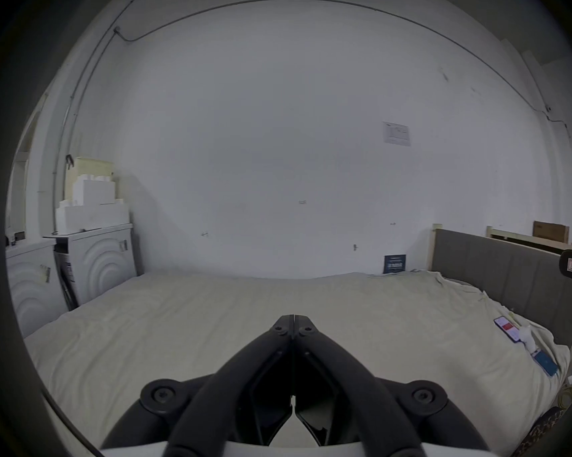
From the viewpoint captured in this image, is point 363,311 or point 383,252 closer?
point 363,311

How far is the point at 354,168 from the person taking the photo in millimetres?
1112

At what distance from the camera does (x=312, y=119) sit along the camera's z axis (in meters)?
1.089

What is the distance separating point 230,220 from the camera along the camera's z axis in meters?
1.178

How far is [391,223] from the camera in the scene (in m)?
1.134

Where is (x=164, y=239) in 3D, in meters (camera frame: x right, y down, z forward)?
(-0.894, 0.073, 1.214)

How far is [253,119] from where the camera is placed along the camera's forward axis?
110.5 centimetres

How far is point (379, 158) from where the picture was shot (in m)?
1.096

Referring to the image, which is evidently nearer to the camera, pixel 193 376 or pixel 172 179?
pixel 193 376

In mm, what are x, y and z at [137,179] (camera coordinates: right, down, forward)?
(-1173, -397, 1178)

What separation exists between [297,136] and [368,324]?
109.1cm

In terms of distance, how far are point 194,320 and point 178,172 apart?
3.283 feet

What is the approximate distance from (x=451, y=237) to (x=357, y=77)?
1.272 meters

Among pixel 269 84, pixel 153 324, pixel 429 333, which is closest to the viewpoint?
pixel 429 333

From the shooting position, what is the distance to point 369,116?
42.01 inches

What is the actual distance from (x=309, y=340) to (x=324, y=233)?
3.629 ft

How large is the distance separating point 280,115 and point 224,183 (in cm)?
56.7

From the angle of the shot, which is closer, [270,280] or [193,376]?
[193,376]

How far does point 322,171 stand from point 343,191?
17.8 cm

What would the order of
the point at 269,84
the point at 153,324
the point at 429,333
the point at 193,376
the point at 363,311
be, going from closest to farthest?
the point at 193,376, the point at 429,333, the point at 153,324, the point at 363,311, the point at 269,84

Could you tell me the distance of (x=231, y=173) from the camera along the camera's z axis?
1.148m

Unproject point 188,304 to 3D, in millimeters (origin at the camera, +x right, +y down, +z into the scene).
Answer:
(-440, 337, 738)

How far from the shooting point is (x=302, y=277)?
1.189m
